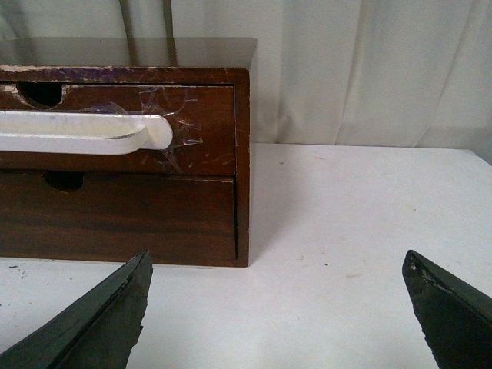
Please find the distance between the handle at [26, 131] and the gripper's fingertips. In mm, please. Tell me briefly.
That's about 250 millimetres.
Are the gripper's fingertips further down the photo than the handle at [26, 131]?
Yes.
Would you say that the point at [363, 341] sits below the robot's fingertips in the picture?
Yes.
